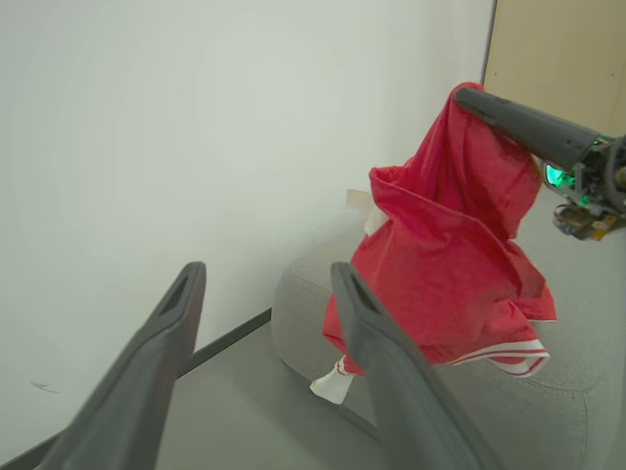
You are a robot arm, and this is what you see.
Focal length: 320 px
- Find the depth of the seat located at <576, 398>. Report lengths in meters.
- 0.426 meters
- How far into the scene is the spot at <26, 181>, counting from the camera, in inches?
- 20.1 inches
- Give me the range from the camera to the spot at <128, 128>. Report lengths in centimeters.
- 61.7 centimeters
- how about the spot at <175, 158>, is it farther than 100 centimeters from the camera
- no
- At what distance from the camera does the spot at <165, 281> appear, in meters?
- 0.759 meters
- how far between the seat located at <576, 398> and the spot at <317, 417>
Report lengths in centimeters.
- 53.9 centimeters
